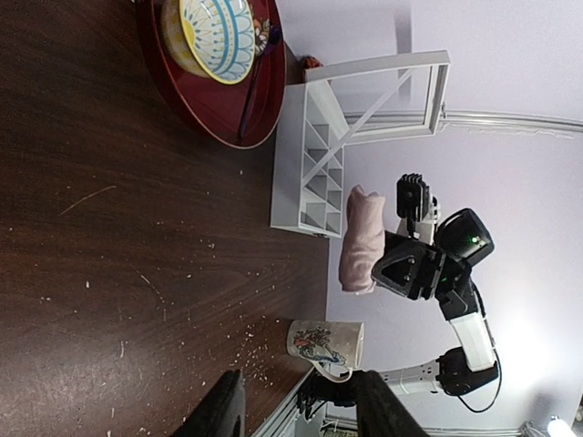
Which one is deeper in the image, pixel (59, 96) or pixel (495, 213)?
Pixel (495, 213)
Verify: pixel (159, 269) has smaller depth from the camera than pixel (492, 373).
Yes
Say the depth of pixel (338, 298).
~93.0 cm
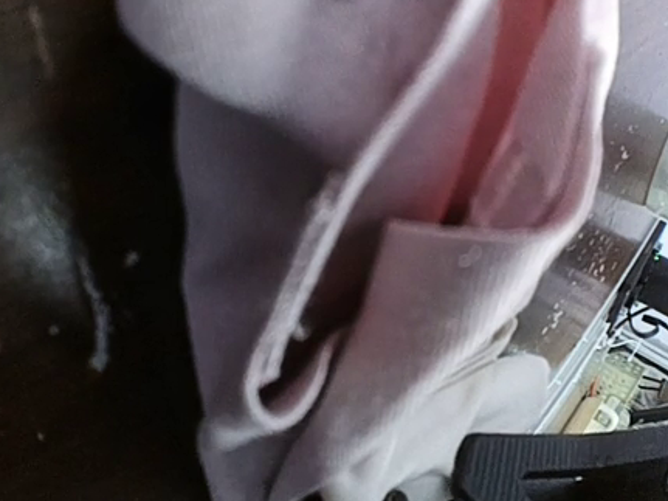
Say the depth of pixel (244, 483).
~7.5 cm
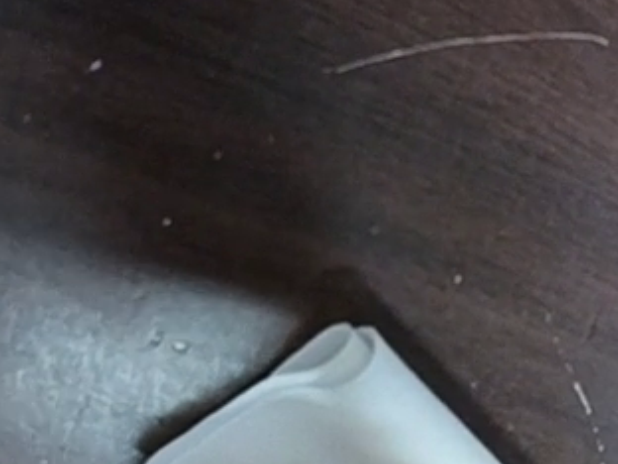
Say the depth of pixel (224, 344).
~12.2 cm
